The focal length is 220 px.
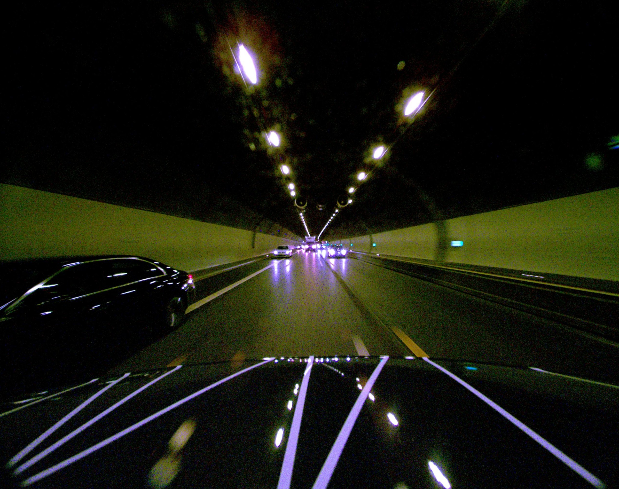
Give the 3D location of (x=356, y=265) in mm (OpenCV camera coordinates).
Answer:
(3283, 1516, 15517)

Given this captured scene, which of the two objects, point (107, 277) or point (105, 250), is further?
point (105, 250)

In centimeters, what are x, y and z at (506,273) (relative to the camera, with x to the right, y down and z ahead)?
(883, 128, 974)

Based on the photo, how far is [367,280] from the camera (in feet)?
31.1

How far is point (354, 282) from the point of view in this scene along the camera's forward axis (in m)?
9.12

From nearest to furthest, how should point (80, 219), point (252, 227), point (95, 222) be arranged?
point (80, 219)
point (95, 222)
point (252, 227)

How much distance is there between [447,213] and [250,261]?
54.4ft

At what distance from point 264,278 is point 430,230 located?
14.3 m

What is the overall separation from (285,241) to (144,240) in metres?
47.2

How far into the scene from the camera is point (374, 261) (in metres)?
15.5

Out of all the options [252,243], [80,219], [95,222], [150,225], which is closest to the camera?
[80,219]

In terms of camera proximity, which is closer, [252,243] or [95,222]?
[95,222]

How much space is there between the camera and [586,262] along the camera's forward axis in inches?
300

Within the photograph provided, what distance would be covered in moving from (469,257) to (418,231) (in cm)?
687

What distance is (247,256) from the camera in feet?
77.3

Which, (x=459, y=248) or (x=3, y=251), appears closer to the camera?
(x=3, y=251)

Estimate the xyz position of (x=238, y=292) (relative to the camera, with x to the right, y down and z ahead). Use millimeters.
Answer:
(-2540, 1721, 7866)

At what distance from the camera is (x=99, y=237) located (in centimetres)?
743

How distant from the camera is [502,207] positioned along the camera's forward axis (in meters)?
10.8

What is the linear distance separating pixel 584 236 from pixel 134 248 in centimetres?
1681

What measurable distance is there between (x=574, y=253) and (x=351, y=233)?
4428 centimetres

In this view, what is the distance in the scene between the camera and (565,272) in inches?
322

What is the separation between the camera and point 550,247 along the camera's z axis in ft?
29.0
